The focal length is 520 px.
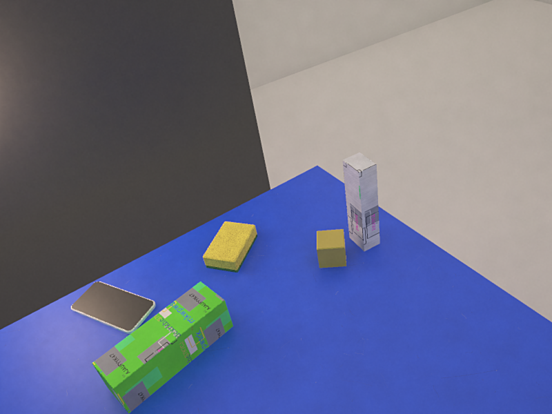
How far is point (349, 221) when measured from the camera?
976 mm

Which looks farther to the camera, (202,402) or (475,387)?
(202,402)

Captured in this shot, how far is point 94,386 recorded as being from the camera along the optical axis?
832 mm

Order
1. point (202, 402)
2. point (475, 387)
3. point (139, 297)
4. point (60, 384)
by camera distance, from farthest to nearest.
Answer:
point (139, 297), point (60, 384), point (202, 402), point (475, 387)

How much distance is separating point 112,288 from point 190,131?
50.1 centimetres

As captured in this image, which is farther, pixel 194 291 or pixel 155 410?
pixel 194 291

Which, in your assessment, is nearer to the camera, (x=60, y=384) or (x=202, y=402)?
(x=202, y=402)

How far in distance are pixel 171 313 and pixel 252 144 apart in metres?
0.728

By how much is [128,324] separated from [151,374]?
15.3 centimetres

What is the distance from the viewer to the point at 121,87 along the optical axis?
1.183 metres

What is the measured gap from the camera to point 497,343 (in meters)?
0.779

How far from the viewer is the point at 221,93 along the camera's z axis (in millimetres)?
1334

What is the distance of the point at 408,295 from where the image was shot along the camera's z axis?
87.6 cm

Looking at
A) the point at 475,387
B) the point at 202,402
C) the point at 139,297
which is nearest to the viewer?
the point at 475,387

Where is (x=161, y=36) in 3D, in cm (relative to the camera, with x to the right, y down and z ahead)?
(-26.2, -39.0, 117.8)

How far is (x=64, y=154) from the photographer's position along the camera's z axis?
118.2cm

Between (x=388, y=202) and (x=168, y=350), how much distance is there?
189.0 cm

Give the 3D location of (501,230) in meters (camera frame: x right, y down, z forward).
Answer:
(0.988, 0.104, 2.255)

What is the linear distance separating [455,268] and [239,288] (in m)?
0.386

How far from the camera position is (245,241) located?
3.289ft

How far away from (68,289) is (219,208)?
18.15 inches

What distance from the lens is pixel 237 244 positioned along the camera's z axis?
998 millimetres

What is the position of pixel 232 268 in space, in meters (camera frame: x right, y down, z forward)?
(-0.082, 0.116, 0.976)
